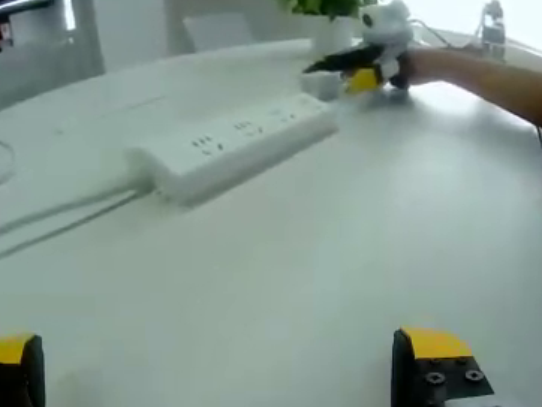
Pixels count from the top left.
**the depth at the white power strip at (234, 145)?**
The camera is 9.6 inches from the white power strip at (234, 145).

**the depth at the round white desk at (316, 265)?**
The camera is 6.8 inches from the round white desk at (316, 265).

**the depth at point (123, 183)?**
The camera is 9.7 inches from point (123, 183).

**the depth at point (259, 26)?**
The camera is 108.6 inches from point (259, 26).

**the depth at point (232, 334)?**
The camera is 5.4 inches from point (232, 334).

**the depth at point (136, 250)?**
The camera is 7.1 inches from point (136, 250).

**Give the depth of point (2, 250) relative to the camera.**
Point (2, 250) sits about 6.6 inches away.

**What's the depth of point (151, 196) in this frame?**
Somewhere near 9.1 inches.

